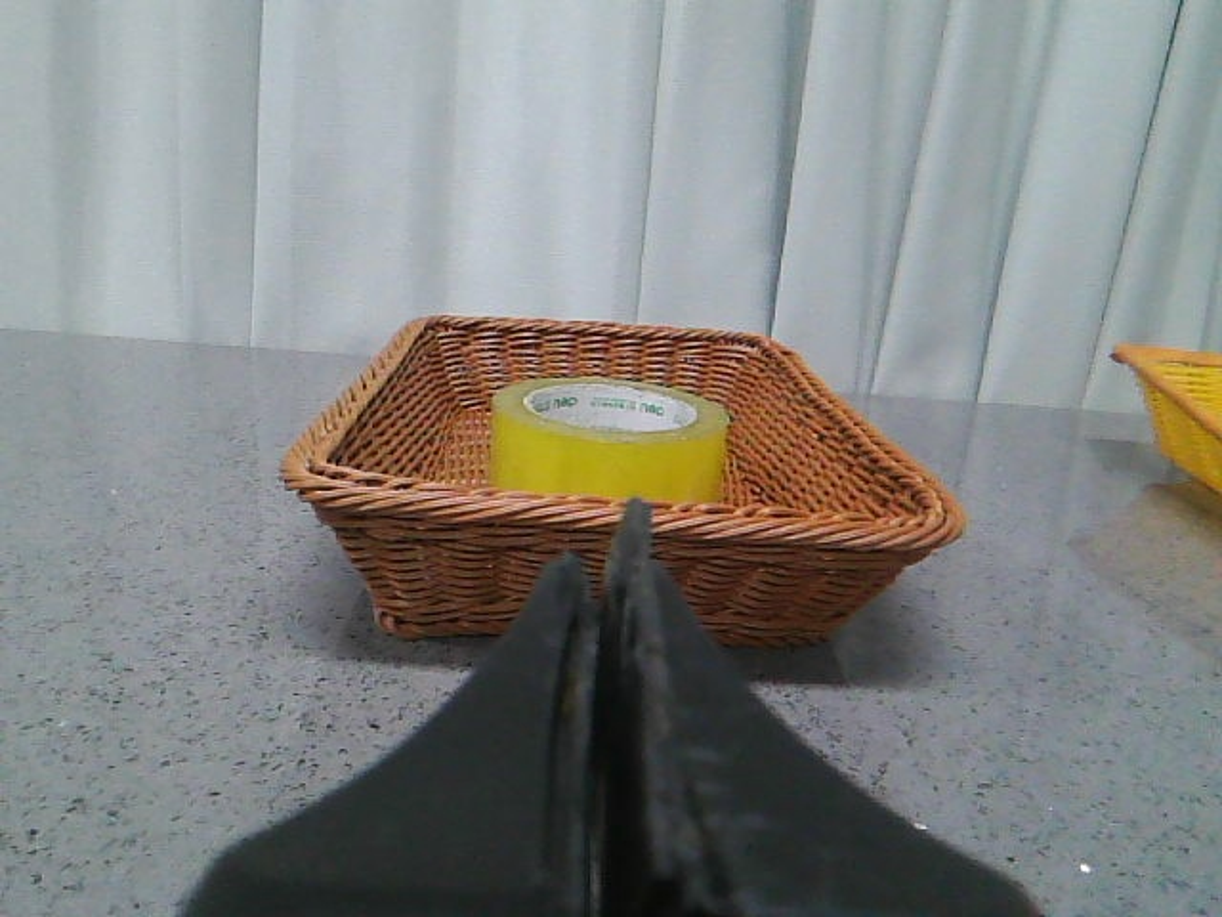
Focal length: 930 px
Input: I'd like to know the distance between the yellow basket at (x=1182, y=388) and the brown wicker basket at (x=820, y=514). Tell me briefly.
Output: They're about 376 mm apart.
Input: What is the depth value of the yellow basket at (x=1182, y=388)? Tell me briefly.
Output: 572 mm, roughly.
